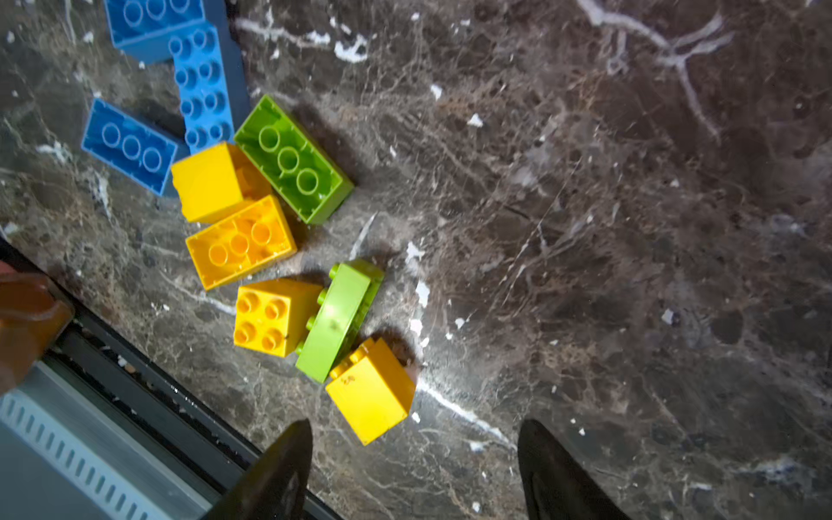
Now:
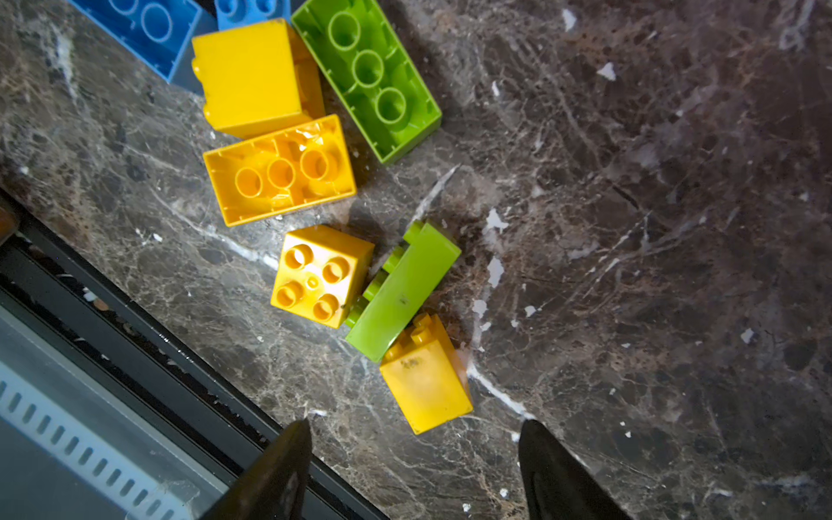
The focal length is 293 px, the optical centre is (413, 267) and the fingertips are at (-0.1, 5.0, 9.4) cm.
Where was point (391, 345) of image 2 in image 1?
[332, 366]
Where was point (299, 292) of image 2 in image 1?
[251, 330]
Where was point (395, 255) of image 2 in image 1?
[324, 291]
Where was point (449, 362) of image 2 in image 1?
[380, 375]
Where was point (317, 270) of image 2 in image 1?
[261, 310]
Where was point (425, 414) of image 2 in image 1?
[367, 425]
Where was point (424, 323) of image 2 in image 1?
[365, 345]
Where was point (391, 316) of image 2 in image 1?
[326, 340]
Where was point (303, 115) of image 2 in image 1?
[246, 201]
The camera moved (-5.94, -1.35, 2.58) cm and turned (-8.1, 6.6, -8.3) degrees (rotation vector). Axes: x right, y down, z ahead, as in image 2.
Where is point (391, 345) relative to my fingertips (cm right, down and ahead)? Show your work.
Match in image 1: (332, 366)
Lens distortion: small
With the camera's turn undone = (332, 366) rotated by (8.1, -6.6, 8.3) degrees = (287, 310)
Shift in x = 287 − 391 = -104 px
Pixels from centre = 287 − 413 = -126 px
Depth = (focal length × move right − pixels from centre × move ahead) / shift = (293 × (-5.94) − (-126) × 2.58) / (-104) = (-1740.42 − (-325.08)) / (-104) = -1415.34 / (-104) = 13.6 cm
Right of the camera ≈ -1.0 cm
Down from the camera ≈ 3.4 cm
Offset = (right, down, depth) − fingertips = (-1.0, 3.4, 13.6) − (-0.1, 5.0, 9.4) = (-0.9, -1.6, 4.2) cm
Between the fingers? no
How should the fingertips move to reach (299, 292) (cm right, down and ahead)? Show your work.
Match in image 1: (251, 330)
Lens distortion: small
With the camera's turn undone = (251, 330) rotated by (8.1, -6.6, 8.3) degrees = (202, 263)
Shift in x = 202 − 299 = -97 px
Pixels from centre = 202 − 413 = -211 px
Depth = (focal length × move right − pixels from centre × move ahead) / shift = (293 × (-5.94) − (-211) × 2.58) / (-97) = (-1740.42 − (-544.38)) / (-97) = -1196.04 / (-97) = 12.3 cm
Right of the camera = (x − centre x) × depth / focal length = (299 − 413) × 12.3 / 293 = -4.8 cm
Down from the camera = (y − centre y) × depth / focal length = (292 − 267) × 12.3 / 293 = 1.0 cm
Offset = (right, down, depth) − fingertips = (-4.8, 1.0, 12.3) − (-0.1, 5.0, 9.4) = (-4.7, -4.0, 2.9) cm
Between the fingers? no
